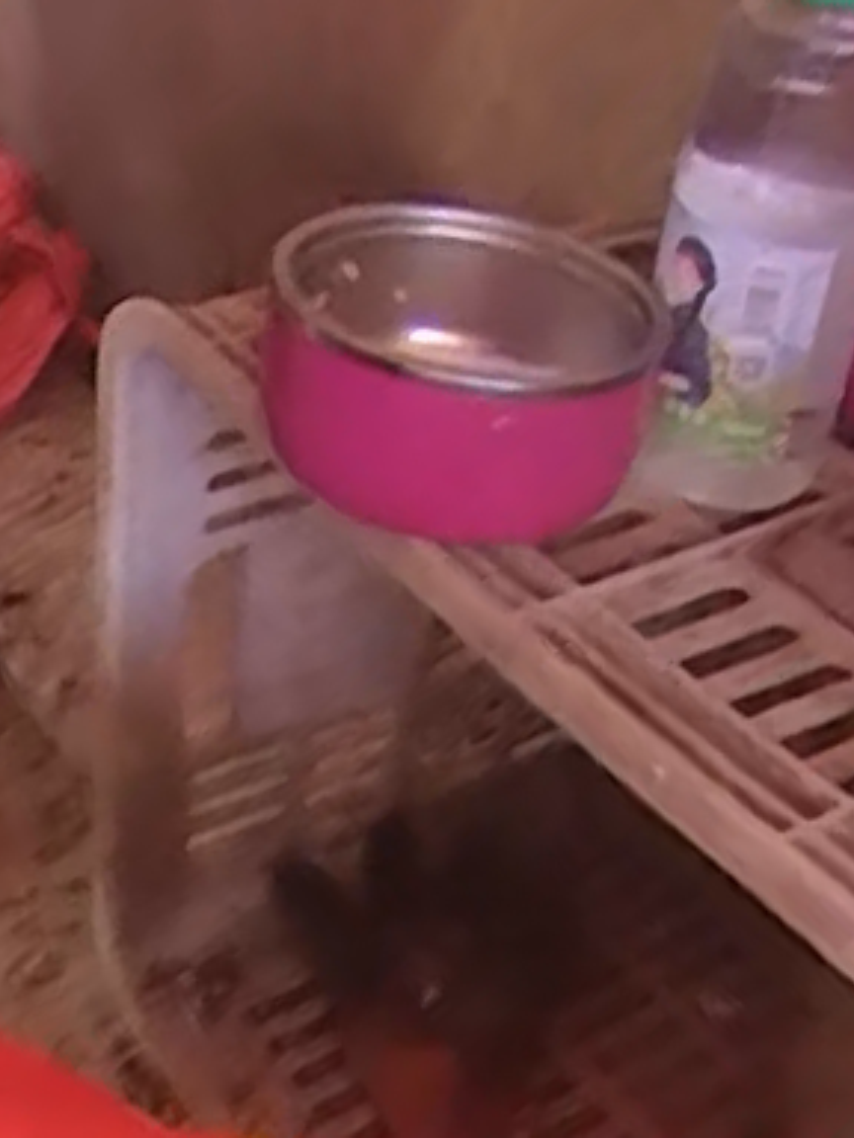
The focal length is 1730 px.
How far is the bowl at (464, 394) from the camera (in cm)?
49.8
